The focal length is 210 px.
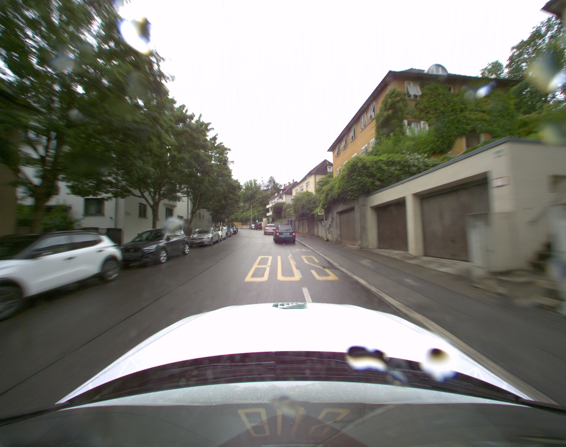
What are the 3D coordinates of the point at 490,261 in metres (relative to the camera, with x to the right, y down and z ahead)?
(4.39, 0.83, 4.56)

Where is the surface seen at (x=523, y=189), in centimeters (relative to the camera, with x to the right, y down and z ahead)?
(544, -74, 487)

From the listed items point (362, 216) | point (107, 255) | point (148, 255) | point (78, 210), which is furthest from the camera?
point (78, 210)

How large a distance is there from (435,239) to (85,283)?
444 inches

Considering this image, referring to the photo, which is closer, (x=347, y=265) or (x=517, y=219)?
(x=517, y=219)

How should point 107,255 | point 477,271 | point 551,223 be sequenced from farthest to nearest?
1. point 107,255
2. point 477,271
3. point 551,223

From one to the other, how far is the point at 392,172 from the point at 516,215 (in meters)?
7.10

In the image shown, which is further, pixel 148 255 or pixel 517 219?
pixel 148 255

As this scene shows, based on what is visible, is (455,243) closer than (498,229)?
No

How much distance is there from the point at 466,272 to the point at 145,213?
71.5 ft

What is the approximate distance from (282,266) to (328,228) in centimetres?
1082

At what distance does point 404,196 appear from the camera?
27.9ft

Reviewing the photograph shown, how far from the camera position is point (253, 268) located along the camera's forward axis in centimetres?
734

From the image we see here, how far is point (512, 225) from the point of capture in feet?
15.6

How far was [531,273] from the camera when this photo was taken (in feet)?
14.2

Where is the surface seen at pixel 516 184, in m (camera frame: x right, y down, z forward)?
(5.22, -0.84, 4.82)

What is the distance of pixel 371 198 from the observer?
11.1 m

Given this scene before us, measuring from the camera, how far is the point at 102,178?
10.8 meters

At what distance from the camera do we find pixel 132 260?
853 cm

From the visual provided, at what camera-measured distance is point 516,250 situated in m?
4.71

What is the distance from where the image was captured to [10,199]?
9.24 m

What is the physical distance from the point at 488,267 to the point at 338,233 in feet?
36.9

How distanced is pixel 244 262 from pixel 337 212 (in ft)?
31.1
